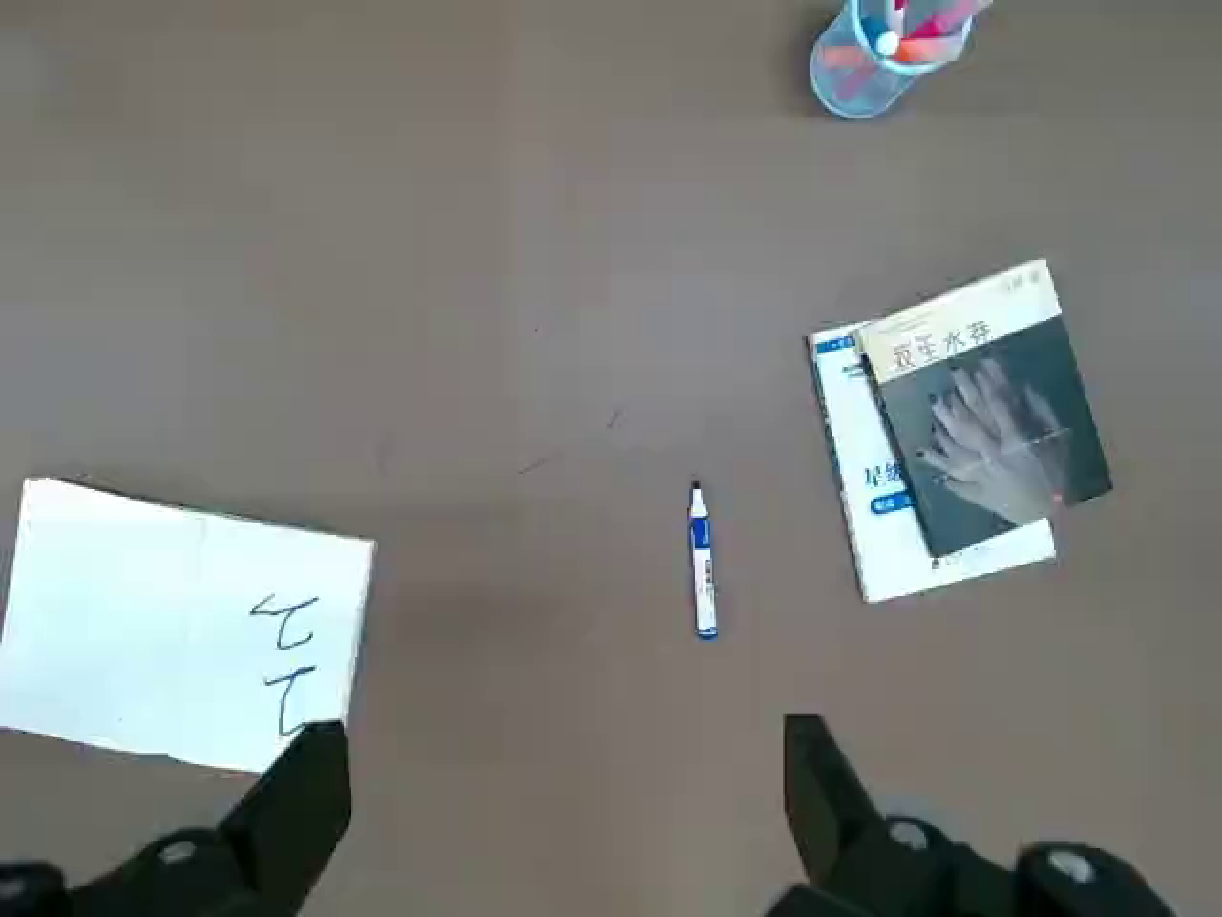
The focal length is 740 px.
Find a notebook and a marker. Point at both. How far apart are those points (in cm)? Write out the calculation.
Notebook: at (184, 619), depth ≈ 62.0 cm
Marker: at (703, 562), depth ≈ 63.5 cm
Difference across the image ≈ 44.2 cm
Depth difference = 63.5 - 62.0 = 1.5 cm
Distance = √(difference across the image² + depth difference²) = √(44.2² + 1.5²) = 44.2 cm
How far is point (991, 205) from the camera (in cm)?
63.2
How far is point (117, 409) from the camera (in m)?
0.61
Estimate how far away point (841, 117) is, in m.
0.62
